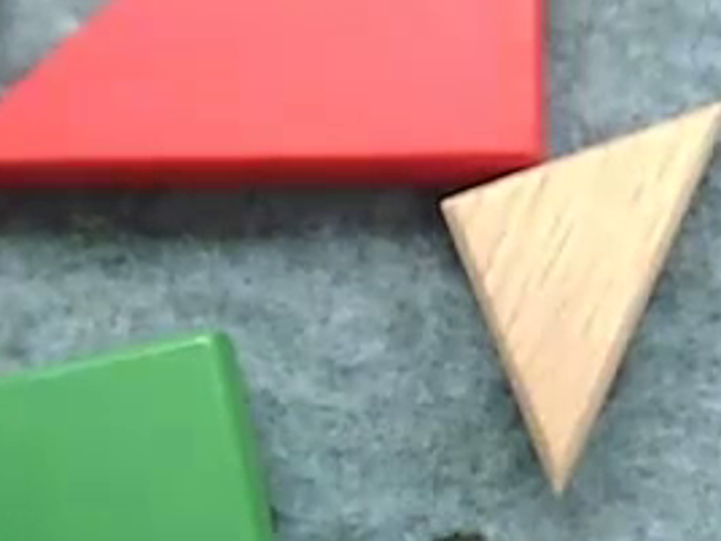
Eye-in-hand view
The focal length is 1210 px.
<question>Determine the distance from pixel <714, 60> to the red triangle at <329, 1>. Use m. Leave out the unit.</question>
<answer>0.046</answer>
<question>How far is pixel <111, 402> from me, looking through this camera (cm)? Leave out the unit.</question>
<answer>13.6</answer>
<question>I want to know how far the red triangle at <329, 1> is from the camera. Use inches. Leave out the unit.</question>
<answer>5.6</answer>
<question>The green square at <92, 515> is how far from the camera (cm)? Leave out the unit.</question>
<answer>13.3</answer>
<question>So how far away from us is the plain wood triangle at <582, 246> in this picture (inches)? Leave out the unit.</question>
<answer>5.1</answer>
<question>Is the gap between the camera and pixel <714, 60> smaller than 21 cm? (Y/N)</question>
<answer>Y</answer>
